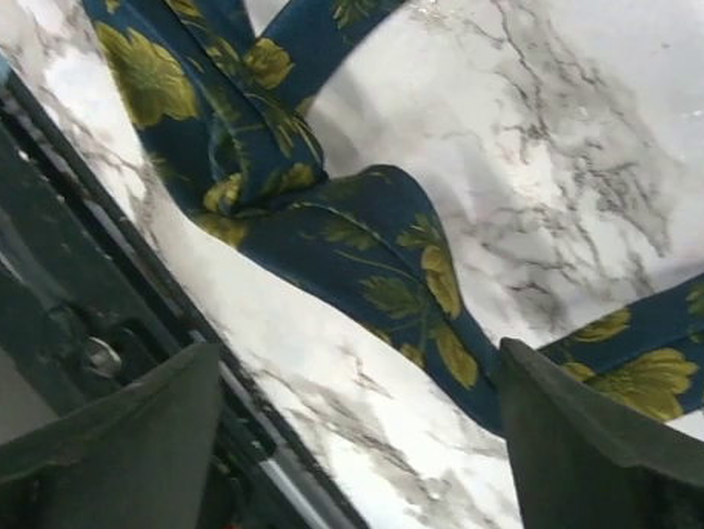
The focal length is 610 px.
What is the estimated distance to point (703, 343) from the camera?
19.9 centimetres

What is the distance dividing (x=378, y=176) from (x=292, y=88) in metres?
0.061

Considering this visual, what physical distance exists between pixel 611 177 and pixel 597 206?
12mm

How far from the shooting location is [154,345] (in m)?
0.336

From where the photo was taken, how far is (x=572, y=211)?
0.224 meters

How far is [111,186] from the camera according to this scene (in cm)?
29.7

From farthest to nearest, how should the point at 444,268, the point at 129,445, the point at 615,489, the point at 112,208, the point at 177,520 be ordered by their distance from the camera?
the point at 112,208, the point at 444,268, the point at 177,520, the point at 129,445, the point at 615,489

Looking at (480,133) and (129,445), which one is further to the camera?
(480,133)

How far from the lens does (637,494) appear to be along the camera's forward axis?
6.6 centimetres

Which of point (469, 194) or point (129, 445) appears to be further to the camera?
point (469, 194)

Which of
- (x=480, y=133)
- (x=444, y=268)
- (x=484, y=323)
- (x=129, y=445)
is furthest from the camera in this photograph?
(x=484, y=323)

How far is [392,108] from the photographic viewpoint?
23.1 cm

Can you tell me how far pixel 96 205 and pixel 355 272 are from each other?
187 mm

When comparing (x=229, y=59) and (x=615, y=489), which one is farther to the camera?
(x=229, y=59)

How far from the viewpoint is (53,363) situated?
369 millimetres

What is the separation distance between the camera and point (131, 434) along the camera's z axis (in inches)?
3.84

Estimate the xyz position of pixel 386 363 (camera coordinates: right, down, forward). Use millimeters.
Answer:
(17, 47, 288)

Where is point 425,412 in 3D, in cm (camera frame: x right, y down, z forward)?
(3.6, 7.3, 29.4)

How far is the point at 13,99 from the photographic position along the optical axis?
295 millimetres

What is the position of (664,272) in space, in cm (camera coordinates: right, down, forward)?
(11.9, 0.3, 22.2)

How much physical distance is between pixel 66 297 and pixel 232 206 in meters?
0.190

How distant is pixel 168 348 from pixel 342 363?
10.2 centimetres
